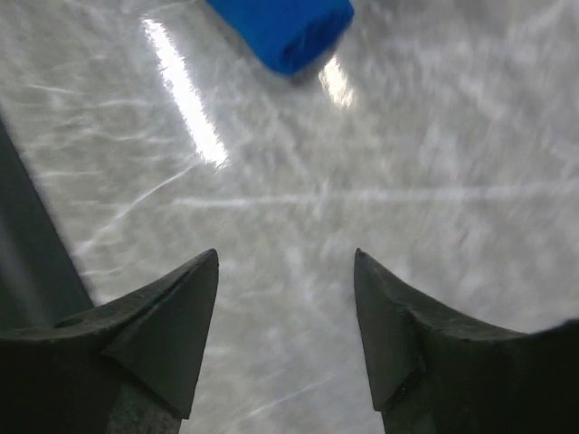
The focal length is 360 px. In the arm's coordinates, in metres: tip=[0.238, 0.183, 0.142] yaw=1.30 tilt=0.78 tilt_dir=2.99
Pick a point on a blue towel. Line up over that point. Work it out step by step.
Blue towel: pixel (286, 32)
Where the gripper would land: (311, 221)
Gap right in the picture ≈ -0.010 m
Gap up in the picture ≈ 0.121 m
Picture right, in the arm's axes = (cos(yaw), sin(yaw)) = (cos(1.30), sin(1.30)) = (0.267, 0.964)
Picture up, in the arm's axes = (-sin(yaw), cos(yaw)) = (-0.964, 0.267)
Move = gap right · picture right + gap up · picture up = -0.010 · (0.267, 0.964) + 0.121 · (-0.964, 0.267) = (-0.119, 0.023) m
New position = tip + move = (0.238, 0.183) + (-0.119, 0.023) = (0.119, 0.206) m
Distance to move = √((-0.119)² + 0.023²) = 0.121 m
Lined up before moving (within 0.02 m)? 0.121 ≥ 0.02, so no
